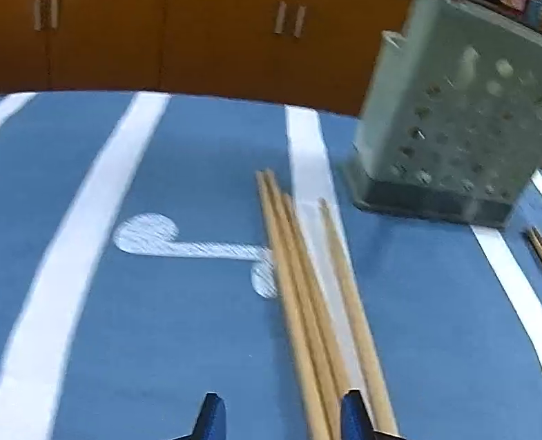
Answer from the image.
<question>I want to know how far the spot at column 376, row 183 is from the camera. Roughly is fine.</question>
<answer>27 cm.</answer>
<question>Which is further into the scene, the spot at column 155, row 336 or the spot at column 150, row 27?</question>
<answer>The spot at column 150, row 27.</answer>
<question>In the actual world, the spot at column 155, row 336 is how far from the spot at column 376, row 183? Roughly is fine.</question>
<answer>17 cm.</answer>
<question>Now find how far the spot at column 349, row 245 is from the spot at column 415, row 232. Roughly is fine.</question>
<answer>5 cm.</answer>
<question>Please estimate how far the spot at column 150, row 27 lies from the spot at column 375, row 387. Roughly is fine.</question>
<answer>132 cm.</answer>
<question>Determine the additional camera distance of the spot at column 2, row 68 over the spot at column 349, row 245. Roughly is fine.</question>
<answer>95 cm.</answer>
